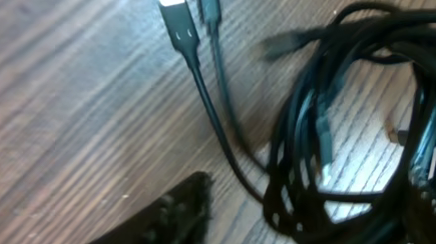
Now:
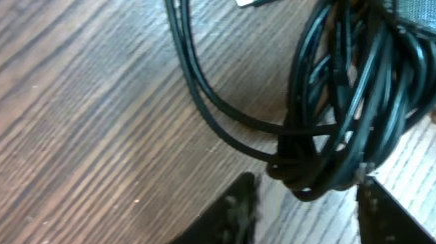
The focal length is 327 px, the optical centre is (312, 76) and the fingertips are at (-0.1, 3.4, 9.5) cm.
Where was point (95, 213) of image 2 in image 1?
[84, 207]
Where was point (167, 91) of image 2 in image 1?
[161, 91]
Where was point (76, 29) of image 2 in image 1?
[78, 29]
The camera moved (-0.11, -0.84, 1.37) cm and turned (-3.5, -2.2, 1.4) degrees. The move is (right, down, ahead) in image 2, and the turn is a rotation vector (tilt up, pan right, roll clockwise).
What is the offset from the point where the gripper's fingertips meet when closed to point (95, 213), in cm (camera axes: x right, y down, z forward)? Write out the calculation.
Match in image 1: (84, 207)
Lens distortion: small
Without the rotation = (84, 207) rotated by (3.5, 2.2, -1.4) degrees = (110, 186)
Shift in y = 186 − 213 = -27 px
Pixels from centre = 186 − 76 = 110 px
Depth = (focal length × move down − pixels from centre × move ahead) ÷ shift = (327 × (-0.84) − 110 × 1.37) ÷ (-27) = (-274.68 − 150.7) ÷ (-27) = -425.38 ÷ (-27) = 15.8 cm
Right of the camera = (x − centre x) × depth ÷ focal length = (95 − 312) × 15.8 ÷ 327 = -10.5 cm
Down from the camera = (y − centre y) × depth ÷ focal length = (213 − 76) × 15.8 ÷ 327 = 6.6 cm
From the fingertips = (right, down, depth) − fingertips = (-10.5, 6.6, 15.8) − (-0.1, 3.4, 9.5) = (-10.4, 3.2, 6.3) cm
Would closing now pinch that exact spot? no
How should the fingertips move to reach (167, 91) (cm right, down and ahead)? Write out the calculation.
Match in image 1: (161, 91)
Lens distortion: small
Without the rotation = (161, 91) rotated by (3.5, 2.2, -1.4) degrees = (176, 74)
Shift in y = 74 − 91 = -17 px
Pixels from centre = 74 − 76 = -2 px
Depth = (focal length × move down − pixels from centre × move ahead) ÷ shift = (327 × (-0.84) − (-2) × 1.37) ÷ (-17) = (-274.68 − (-2.74)) ÷ (-17) = -271.94 ÷ (-17) = 16.0 cm
Right of the camera = (x − centre x) × depth ÷ focal length = (167 − 312) × 16.0 ÷ 327 = -7.1 cm
Down from the camera = (y − centre y) × depth ÷ focal length = (91 − 76) × 16.0 ÷ 327 = 0.7 cm
From the fingertips = (right, down, depth) − fingertips = (-7.1, 0.7, 16.0) − (-0.1, 3.4, 9.5) = (-7.0, -2.7, 6.5) cm
Would closing now pinch that exact spot? no
